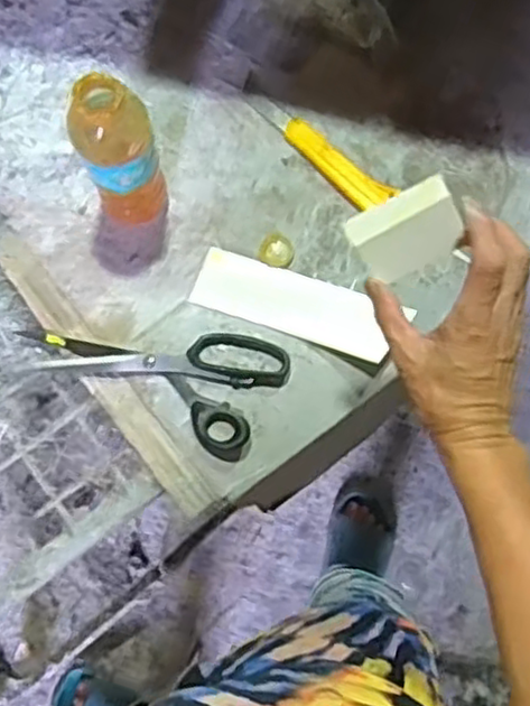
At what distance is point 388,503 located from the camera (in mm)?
1366

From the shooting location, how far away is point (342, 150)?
0.725m

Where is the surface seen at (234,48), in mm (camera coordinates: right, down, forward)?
(-30, -305, 748)

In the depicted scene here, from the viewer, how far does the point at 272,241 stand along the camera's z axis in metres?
0.705

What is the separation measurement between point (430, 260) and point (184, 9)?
0.356 m

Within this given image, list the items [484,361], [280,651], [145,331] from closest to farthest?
[484,361], [280,651], [145,331]

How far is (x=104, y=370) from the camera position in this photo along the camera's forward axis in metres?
0.691

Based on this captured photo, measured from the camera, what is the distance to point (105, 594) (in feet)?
4.546

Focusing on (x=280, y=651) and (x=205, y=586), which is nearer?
(x=280, y=651)

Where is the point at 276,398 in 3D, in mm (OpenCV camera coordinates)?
(10, 40, 687)

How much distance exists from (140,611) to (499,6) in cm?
112.0

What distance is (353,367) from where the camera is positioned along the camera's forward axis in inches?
27.36

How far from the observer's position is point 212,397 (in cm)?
67.6

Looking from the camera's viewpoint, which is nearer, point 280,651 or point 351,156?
point 280,651

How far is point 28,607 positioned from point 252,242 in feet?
3.126

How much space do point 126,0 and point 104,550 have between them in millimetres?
959

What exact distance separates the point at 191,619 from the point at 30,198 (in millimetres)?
904

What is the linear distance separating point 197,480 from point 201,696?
0.234 m

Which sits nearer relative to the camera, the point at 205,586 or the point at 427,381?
the point at 427,381

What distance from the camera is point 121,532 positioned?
139.1cm

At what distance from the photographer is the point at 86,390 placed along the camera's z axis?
0.693m

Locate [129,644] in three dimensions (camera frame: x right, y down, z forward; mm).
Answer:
(-233, 502, 1362)

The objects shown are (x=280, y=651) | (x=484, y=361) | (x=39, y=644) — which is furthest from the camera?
(x=39, y=644)
